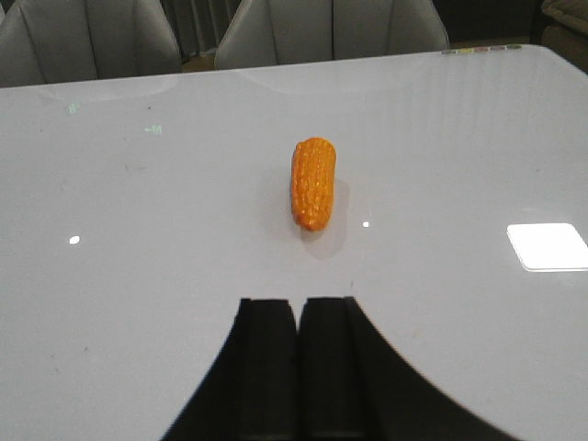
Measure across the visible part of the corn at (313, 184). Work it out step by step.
Actual span ≈ 4.0 cm
Edge pixels: (291, 183), (334, 185)
Span in pixels = √((334 - 291)² + (185 - 183)²) = 43 px
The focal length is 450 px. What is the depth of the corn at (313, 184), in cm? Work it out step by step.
Distance from the camera = focal length · actual span / span in pixels = 450 · 4.0 / 43 = 41.9 cm
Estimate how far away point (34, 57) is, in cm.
113.9
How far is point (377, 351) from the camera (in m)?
0.087
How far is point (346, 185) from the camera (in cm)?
47.8
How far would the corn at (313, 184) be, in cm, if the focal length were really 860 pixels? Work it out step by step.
Distance from the camera = focal length · actual span / span in pixels = 860 · 4.0 / 43 = 80.0 cm
